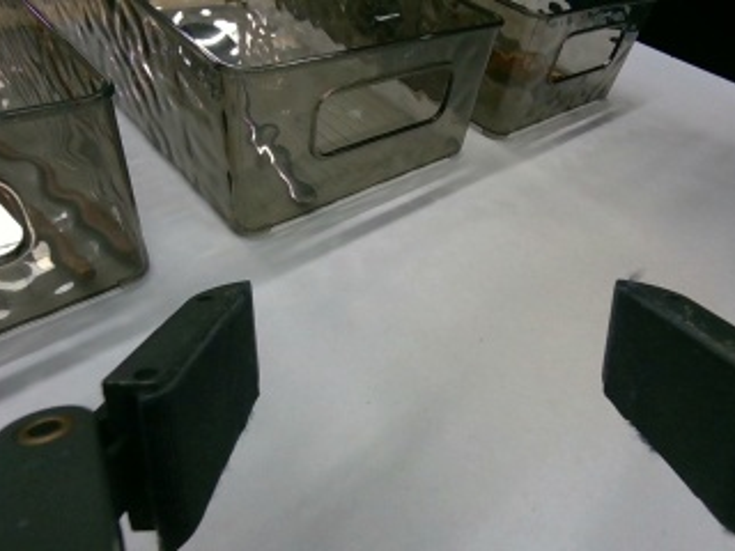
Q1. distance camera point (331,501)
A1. 14.9 centimeters

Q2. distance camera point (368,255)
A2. 22.6 centimeters

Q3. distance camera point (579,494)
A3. 15.9 centimeters

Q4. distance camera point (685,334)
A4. 7.5 centimeters

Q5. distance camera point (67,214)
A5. 16.1 centimeters

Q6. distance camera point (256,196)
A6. 20.9 centimeters

